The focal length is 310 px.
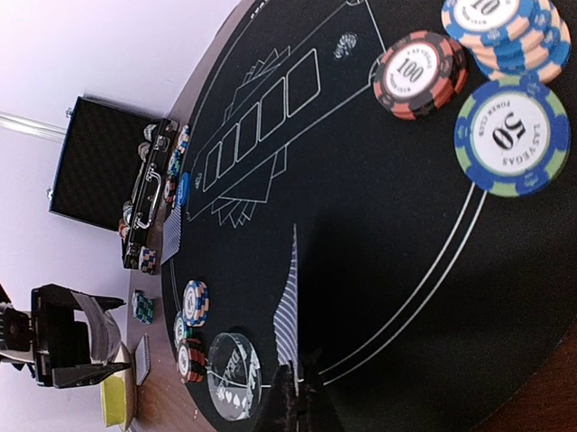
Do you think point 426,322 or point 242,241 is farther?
point 242,241

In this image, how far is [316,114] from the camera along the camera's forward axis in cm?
17.2

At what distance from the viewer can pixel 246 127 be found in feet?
0.822

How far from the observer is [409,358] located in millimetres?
95

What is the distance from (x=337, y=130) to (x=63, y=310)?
310 millimetres

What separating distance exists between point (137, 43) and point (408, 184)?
0.619m

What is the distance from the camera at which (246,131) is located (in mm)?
248

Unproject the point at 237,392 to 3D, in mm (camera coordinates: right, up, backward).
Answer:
(-34, -112, -166)

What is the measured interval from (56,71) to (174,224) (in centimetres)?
53.5

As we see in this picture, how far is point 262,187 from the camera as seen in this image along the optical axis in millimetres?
203

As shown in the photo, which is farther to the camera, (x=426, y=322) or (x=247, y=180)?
(x=247, y=180)

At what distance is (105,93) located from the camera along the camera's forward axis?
596 mm

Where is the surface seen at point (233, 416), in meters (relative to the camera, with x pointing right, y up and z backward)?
(-0.037, -0.128, -0.162)

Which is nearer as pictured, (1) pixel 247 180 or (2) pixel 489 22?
(2) pixel 489 22

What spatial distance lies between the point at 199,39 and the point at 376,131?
53.5 cm

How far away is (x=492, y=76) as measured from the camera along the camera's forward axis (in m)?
0.085

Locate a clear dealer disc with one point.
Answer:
[233, 360]

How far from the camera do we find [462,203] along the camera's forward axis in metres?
0.093
